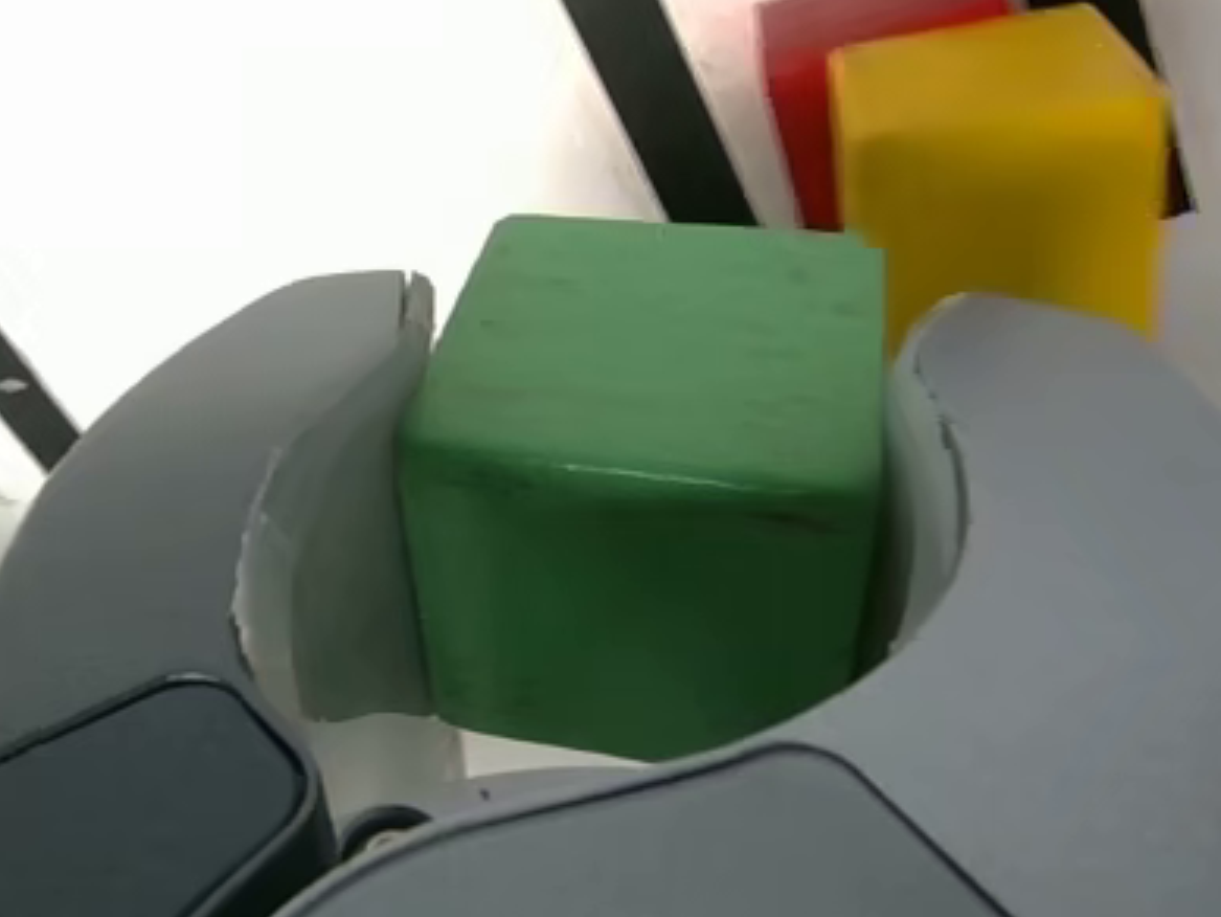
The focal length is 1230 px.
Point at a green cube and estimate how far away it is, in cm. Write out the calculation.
Pixel: (648, 478)
Edge pixels: (401, 479), (884, 502)
Size in pixels = √((884 - 401)² + (502 - 479)²) = 484 px
Real size ≈ 3.8 cm
Depth = focal length · real size / size in pixels = 1230 · 3.8 / 484 = 9.7 cm
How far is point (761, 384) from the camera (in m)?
0.101
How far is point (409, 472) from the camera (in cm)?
10.2
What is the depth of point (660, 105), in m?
0.255
